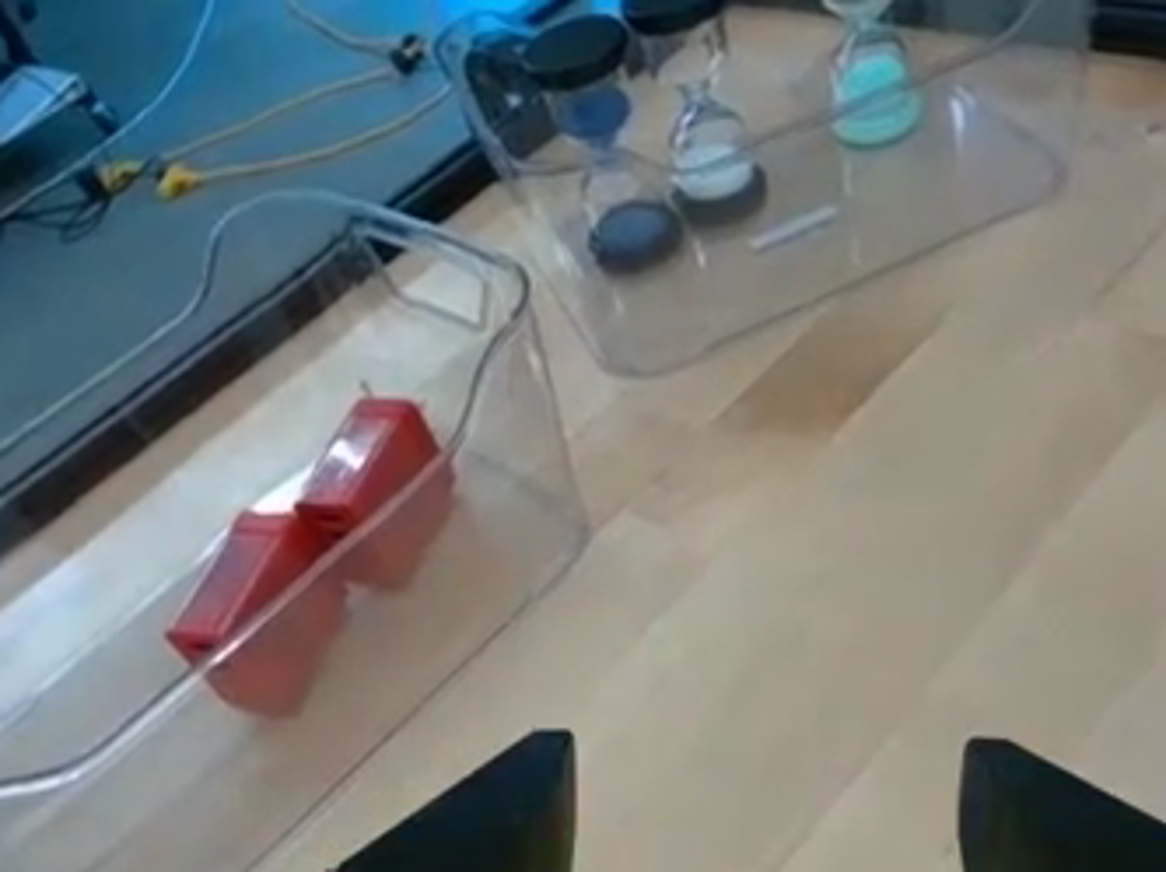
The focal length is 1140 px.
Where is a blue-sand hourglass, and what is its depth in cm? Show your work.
Pixel: (572, 54)
Opposite edges: (566, 21), (648, 267)
Size in the image = √((648 − 566)² + (267 − 21)²) = 259 px
Actual size ≈ 10.7 cm
Depth = focal length × actual size ÷ size in the image = 1140 × 10.7 ÷ 259 = 47.1 cm
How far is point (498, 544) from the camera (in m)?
0.407
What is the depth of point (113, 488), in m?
0.522
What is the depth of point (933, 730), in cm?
34.0
